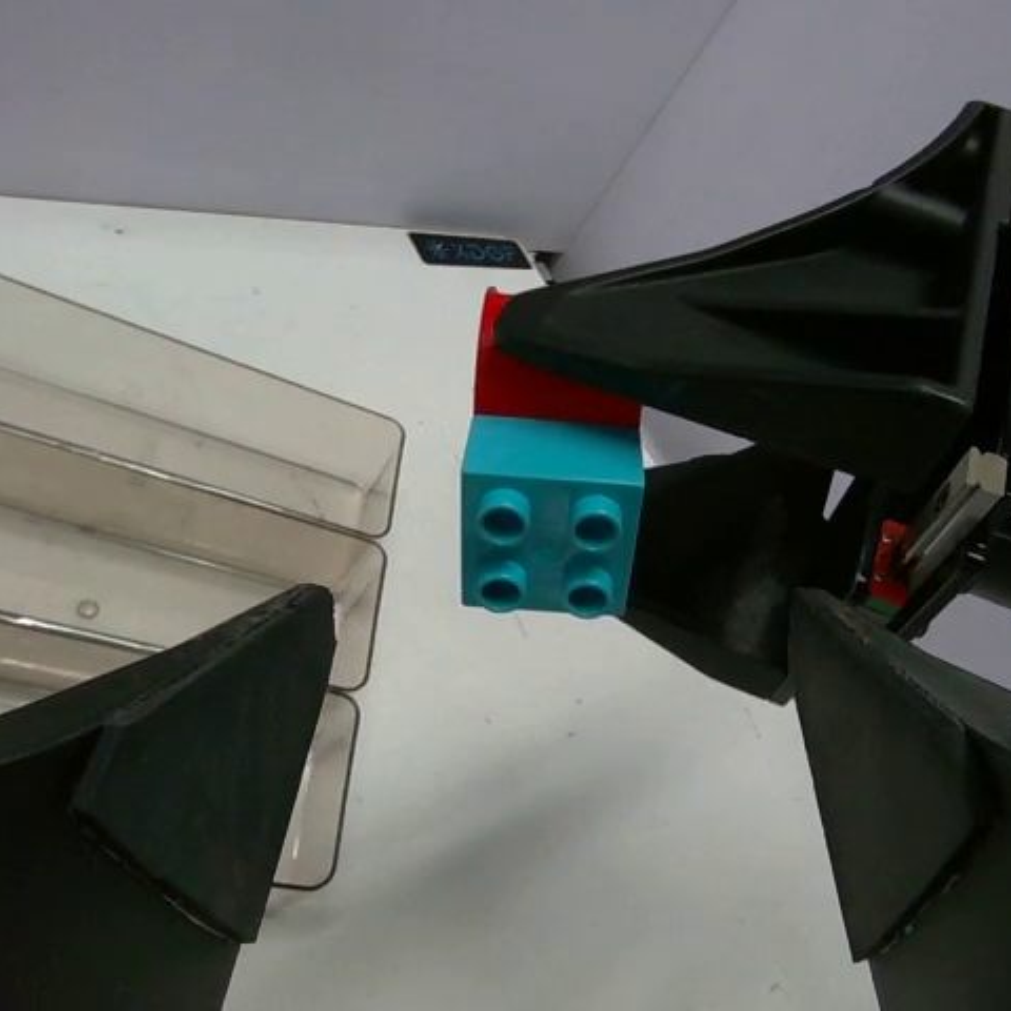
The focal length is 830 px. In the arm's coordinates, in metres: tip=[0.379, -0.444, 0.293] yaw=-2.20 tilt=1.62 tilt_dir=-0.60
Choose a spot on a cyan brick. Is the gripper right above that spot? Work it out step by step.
Cyan brick: at (552, 489)
Spot straight below the gripper: (556, 606)
Error right in the picture ≈ -0.010 m
Error up in the picture ≈ 0.011 m
Picture right, in the arm's axes = (cos(yaw), sin(yaw)) = (cos(-2.20), sin(-2.20)) = (-0.589, -0.808)
Picture up, in the arm's axes = (-sin(yaw), cos(yaw)) = (0.808, -0.589)
Move = error right × picture right + error up × picture up = -0.010 × (-0.589, -0.808) + 0.011 × (0.808, -0.589) = (0.015, 0.002) m
New position = tip + move = (0.379, -0.444) + (0.015, 0.002) = (0.394, -0.442) m
Length of the move = √(0.015² + 0.002²) = 0.015 m
Lined up (within 0.02 m)? 0.015 < 0.02, so yes
